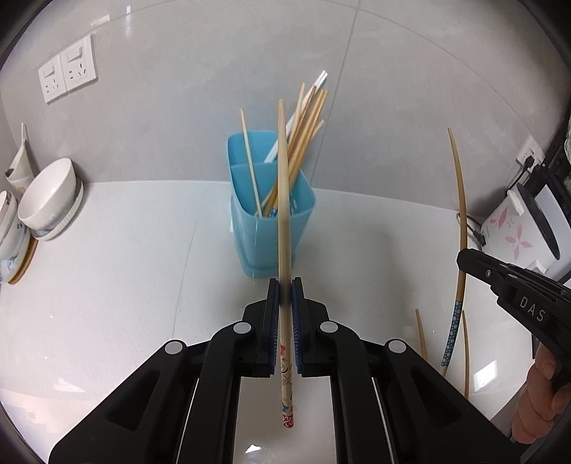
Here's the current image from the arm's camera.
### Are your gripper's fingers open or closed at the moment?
They are closed around a long, thin stick.

### Where along the depth axis is the spot at pixel (284, 316), counting from the camera? Measure in centimetres. Digits only.
12.2

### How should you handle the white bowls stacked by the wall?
Lift them gently and keep them level, since they could chip or break if knocked.

### quick q: the chopsticks at (306, 121) under 10 centimetres from the cam?
No

### Quick check: how far is the chopsticks at (306, 121) from the spot at pixel (248, 244)? Measure in centimetres. Digits only.
16.2

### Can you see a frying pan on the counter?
No, there's no frying pan.

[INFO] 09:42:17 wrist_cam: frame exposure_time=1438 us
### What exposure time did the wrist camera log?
The logged exposure time was 1438 microseconds.

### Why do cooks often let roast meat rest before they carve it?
Resting helps the meat hold on to its juices, so less runs out when it's cut.

### Quick one: how much further out is the spot at (186, 106) than the utensil holder at (264, 222)? Measure in centimetres. Digits only.
6.8

